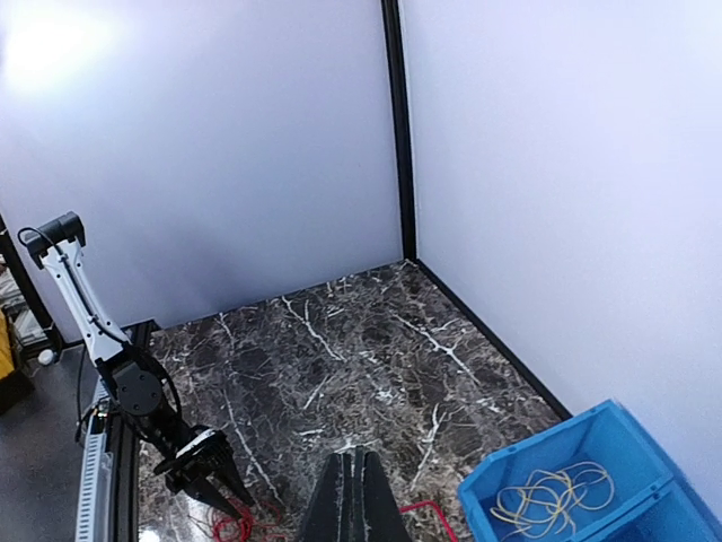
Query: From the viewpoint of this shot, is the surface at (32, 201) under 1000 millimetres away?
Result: yes
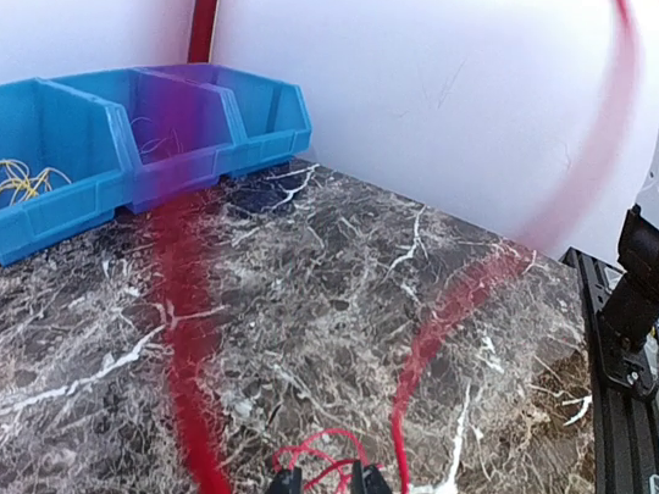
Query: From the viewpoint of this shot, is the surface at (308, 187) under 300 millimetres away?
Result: no
